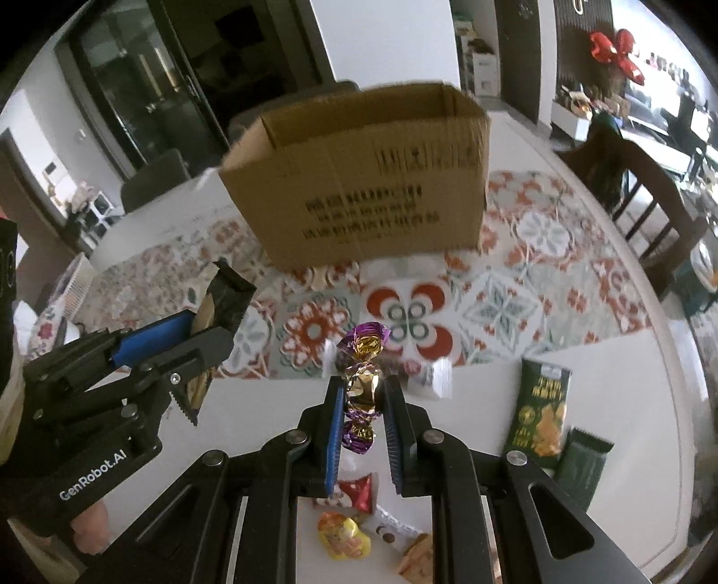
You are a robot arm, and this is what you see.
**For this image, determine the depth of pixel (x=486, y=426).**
18.6 centimetres

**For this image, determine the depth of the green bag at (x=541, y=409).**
17.0 centimetres

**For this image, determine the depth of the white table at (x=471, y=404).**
19.8 centimetres

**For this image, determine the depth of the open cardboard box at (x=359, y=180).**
20.5 centimetres

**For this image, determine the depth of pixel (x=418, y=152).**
18.1 centimetres

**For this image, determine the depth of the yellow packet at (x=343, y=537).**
14.9 centimetres

